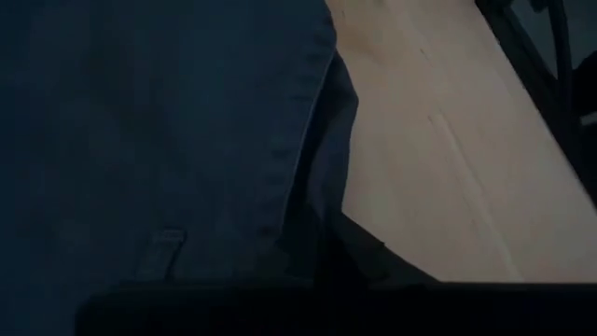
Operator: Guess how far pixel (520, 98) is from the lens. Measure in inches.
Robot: 7.2 inches
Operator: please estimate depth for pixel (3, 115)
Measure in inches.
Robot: 6.5 inches
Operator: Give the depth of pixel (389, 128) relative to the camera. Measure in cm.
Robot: 17.6 centimeters
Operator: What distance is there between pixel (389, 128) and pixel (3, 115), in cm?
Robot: 21.5 centimeters
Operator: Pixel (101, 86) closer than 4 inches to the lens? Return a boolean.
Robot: false
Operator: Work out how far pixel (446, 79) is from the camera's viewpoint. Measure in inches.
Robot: 7.3 inches
